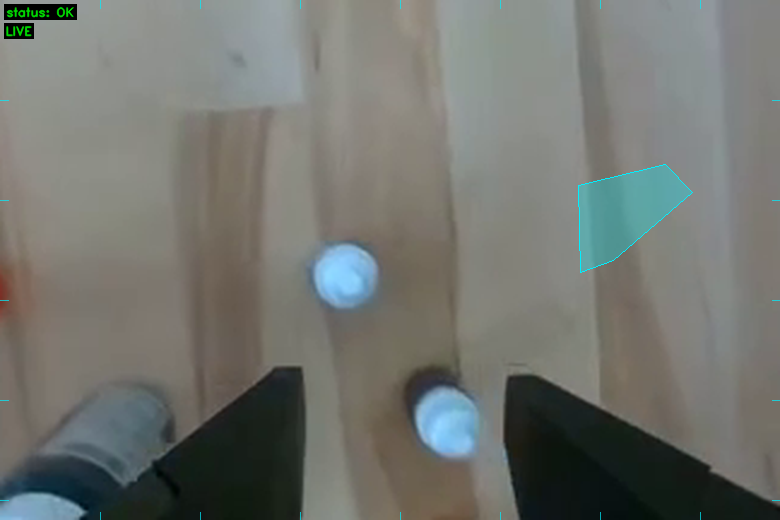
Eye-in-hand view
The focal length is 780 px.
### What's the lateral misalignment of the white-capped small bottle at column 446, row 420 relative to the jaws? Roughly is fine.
From here, 20 millimeters to the right.

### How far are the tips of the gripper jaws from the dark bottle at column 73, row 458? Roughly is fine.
Around 107 millimeters to the dark bottle at column 73, row 458.

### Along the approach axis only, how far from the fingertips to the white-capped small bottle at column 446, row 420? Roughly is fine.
Estimated 90 millimeters.

